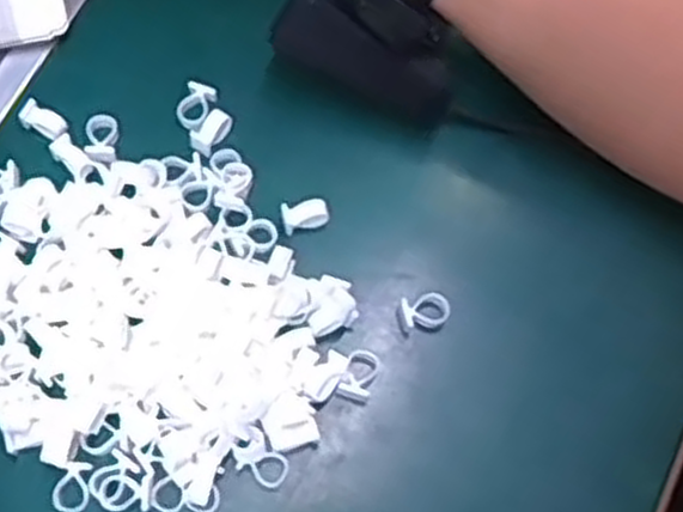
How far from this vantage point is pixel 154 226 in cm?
35.8

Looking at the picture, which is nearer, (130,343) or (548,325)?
(130,343)

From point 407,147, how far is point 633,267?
0.10 m

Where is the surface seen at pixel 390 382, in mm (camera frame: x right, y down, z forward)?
(18, 48, 359)

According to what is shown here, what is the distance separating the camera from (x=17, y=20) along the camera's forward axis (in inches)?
15.17

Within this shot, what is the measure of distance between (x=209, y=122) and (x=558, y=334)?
161 millimetres

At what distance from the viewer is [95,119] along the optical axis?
1.253 ft

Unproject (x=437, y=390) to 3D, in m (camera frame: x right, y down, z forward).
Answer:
(0.036, 0.051, 0.360)

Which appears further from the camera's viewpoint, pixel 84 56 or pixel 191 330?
pixel 84 56

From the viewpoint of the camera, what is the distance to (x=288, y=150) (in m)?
0.38

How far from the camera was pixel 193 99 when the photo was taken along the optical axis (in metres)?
0.39

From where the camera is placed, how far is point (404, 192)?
388 millimetres

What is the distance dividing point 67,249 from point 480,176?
16.6 cm

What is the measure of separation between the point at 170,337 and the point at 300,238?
0.07 meters

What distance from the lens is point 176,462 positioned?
32.9 centimetres

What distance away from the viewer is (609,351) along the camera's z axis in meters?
0.37

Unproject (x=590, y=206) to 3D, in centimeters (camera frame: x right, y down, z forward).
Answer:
(9.8, -2.0, 38.5)

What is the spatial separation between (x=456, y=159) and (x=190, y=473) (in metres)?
0.16

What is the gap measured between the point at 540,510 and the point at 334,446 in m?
0.08

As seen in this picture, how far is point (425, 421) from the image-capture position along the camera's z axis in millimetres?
356

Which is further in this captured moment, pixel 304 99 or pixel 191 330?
pixel 304 99
